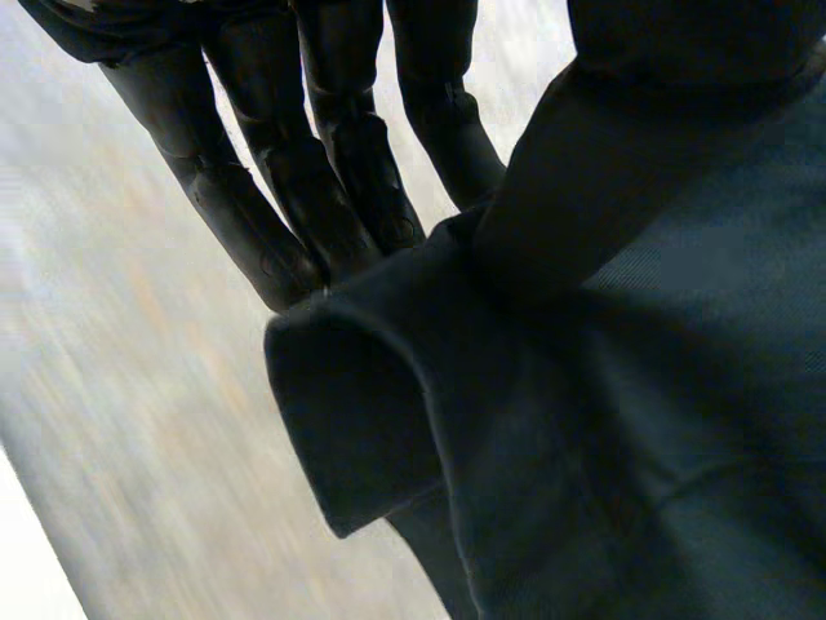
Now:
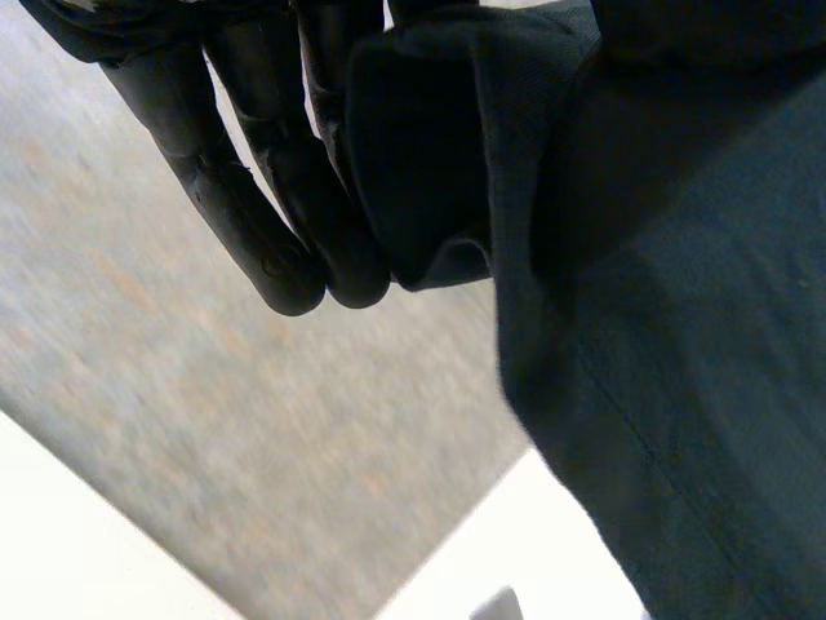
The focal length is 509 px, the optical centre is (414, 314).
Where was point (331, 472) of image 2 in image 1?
[282, 560]
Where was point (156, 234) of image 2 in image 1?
[195, 263]
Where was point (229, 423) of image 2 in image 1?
[196, 474]
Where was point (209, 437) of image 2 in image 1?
[170, 483]
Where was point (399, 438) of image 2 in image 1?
[364, 545]
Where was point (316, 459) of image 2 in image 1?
[272, 541]
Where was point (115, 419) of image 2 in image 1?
[82, 434]
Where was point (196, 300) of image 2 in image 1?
[210, 338]
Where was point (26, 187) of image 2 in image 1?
[91, 183]
